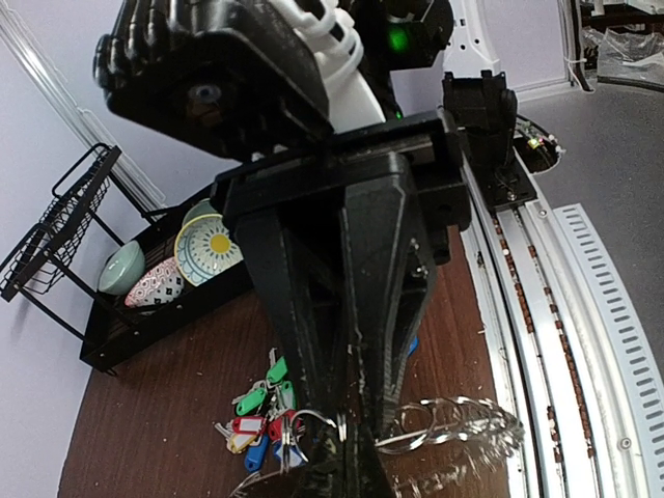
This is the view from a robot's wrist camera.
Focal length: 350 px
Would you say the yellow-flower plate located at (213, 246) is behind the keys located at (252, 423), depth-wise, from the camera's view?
Yes
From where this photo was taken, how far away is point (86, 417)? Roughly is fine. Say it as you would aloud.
Nineteen inches
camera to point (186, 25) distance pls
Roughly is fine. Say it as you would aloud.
Two inches
